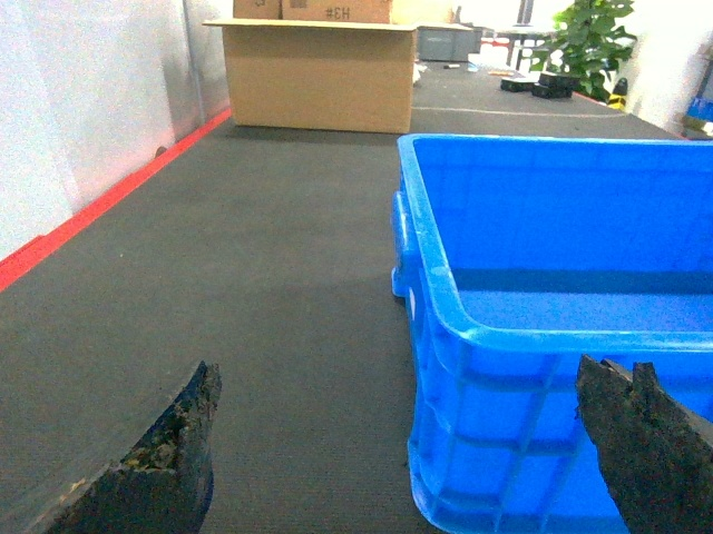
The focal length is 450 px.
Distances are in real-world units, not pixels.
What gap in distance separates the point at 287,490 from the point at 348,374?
0.12 meters

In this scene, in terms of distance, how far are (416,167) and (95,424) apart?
0.33m

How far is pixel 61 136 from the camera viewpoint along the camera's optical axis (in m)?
0.68

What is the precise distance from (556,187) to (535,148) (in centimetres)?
5.3

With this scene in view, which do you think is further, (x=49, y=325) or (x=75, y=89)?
(x=75, y=89)

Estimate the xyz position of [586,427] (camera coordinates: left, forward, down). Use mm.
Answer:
(-50, 102, 34)

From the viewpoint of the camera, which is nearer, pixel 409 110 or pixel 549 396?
pixel 549 396

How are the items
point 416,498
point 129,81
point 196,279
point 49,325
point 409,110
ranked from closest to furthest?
point 416,498, point 49,325, point 196,279, point 129,81, point 409,110

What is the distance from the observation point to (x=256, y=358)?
41.5cm

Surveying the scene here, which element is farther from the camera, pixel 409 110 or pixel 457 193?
pixel 409 110

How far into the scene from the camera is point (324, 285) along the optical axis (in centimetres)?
52.4

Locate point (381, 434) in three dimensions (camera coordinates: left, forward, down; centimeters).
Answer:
(-1.1, 34.8, 12.2)

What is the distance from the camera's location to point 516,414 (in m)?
0.22

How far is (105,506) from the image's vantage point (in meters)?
0.07

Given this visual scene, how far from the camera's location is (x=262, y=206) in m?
0.73

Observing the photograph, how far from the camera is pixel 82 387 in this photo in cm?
38.2

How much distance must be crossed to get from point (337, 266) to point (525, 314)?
0.23 metres

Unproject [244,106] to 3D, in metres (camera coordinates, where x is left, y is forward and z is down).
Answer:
(0.302, 1.111, -0.425)

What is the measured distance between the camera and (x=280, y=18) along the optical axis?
1.04 meters

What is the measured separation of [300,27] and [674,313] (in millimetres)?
920

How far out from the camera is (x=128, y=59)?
0.84 metres

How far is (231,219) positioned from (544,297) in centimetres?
45.6

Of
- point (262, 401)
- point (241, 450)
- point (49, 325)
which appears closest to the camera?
point (241, 450)
